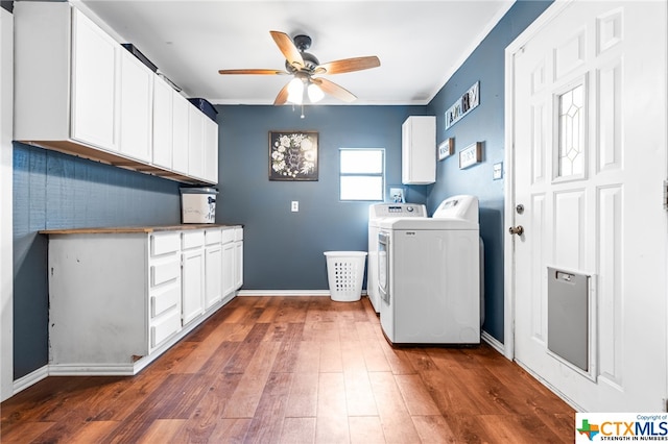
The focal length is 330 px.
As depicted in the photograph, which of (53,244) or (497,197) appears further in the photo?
(497,197)

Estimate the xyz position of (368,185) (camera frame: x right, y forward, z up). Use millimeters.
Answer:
(432, 4074, 458)

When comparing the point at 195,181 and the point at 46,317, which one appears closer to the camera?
the point at 46,317

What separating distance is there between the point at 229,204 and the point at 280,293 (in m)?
1.22

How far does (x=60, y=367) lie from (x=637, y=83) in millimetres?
3090

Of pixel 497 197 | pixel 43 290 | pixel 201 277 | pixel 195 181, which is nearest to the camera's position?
pixel 43 290

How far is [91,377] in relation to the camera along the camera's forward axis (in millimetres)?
1868

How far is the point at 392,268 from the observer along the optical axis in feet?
7.62

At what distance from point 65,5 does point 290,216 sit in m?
2.64

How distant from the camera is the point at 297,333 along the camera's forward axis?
261cm

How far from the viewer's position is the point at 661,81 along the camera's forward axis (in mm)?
1148

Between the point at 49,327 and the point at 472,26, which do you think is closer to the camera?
the point at 49,327

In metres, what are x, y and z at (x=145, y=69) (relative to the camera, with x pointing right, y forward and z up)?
(-1.33, 2.34, 1.08)

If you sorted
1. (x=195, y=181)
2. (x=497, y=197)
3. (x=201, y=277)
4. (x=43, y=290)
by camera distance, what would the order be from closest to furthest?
(x=43, y=290), (x=497, y=197), (x=201, y=277), (x=195, y=181)

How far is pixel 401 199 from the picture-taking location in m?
3.95

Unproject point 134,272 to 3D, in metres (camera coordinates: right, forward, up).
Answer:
(-1.16, 1.92, -0.29)

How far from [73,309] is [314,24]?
94.2 inches

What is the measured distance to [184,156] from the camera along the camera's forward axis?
3033 mm

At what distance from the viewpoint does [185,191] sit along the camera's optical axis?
3574 millimetres

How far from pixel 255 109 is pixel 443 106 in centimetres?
214

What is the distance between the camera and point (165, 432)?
1.38 metres

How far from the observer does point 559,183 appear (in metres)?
1.65

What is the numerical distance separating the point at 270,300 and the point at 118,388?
2.01m
